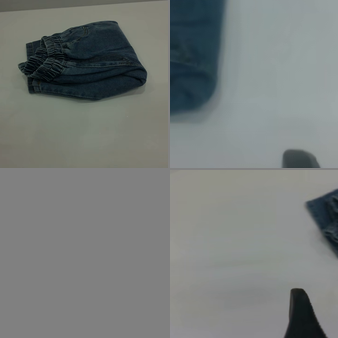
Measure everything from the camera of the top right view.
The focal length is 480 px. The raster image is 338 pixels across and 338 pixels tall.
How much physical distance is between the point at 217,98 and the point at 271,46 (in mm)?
94

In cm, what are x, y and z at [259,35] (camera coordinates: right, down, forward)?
(0.7, -5.7, 56.7)

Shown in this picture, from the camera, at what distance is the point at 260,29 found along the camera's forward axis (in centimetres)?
57.3

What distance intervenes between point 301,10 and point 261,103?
144 millimetres

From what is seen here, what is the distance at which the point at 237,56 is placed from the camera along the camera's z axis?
1.807 ft

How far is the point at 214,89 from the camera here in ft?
1.667

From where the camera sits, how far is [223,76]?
0.535 m

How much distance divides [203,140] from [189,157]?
0.023 m

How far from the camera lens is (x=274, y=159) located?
1.558 feet

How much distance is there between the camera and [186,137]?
1.616 ft

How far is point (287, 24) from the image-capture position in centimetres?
57.5

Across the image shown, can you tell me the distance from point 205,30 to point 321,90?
0.145 meters

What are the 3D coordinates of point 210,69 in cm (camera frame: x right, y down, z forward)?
(-4.7, -1.6, 51.4)

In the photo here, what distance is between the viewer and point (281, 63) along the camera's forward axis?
1.776 feet

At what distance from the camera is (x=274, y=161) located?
47.4 centimetres

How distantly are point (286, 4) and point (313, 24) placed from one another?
0.047m

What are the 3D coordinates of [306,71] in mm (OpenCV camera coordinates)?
(57, -14, 534)

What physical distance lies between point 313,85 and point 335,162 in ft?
0.297
